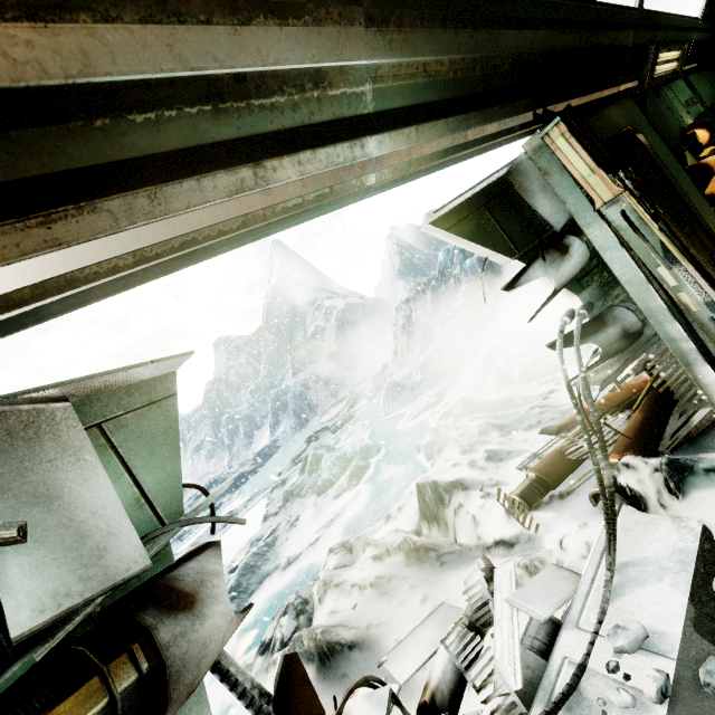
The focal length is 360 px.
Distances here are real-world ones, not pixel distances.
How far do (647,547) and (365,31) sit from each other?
10.7ft

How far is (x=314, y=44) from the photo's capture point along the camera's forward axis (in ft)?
3.55

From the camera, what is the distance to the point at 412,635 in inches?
126

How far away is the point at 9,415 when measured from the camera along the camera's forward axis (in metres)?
1.03

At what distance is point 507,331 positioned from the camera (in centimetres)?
1324

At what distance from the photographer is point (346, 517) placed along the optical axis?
31.6 feet

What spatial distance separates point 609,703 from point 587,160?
3.02 meters

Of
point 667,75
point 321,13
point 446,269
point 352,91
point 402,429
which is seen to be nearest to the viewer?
point 321,13

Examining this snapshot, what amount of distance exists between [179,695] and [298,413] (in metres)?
43.7

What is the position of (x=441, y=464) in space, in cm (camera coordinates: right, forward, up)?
(132, 561, -167)

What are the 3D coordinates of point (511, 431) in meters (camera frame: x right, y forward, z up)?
(2.27, 5.29, -1.10)

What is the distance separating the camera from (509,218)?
2.99 metres

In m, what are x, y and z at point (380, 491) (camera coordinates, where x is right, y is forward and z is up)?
(0.65, 10.12, -3.78)

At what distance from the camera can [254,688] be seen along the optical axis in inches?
56.6

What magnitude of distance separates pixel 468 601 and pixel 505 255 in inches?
111

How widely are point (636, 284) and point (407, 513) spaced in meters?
5.35

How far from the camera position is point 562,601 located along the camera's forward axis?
2404 mm

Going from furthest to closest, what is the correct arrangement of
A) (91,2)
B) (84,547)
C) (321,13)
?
(321,13), (84,547), (91,2)

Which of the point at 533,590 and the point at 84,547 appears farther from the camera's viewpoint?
the point at 533,590

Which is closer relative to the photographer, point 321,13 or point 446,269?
point 321,13

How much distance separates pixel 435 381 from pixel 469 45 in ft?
50.1

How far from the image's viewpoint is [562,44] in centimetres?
226

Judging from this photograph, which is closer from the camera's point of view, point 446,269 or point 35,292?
point 35,292
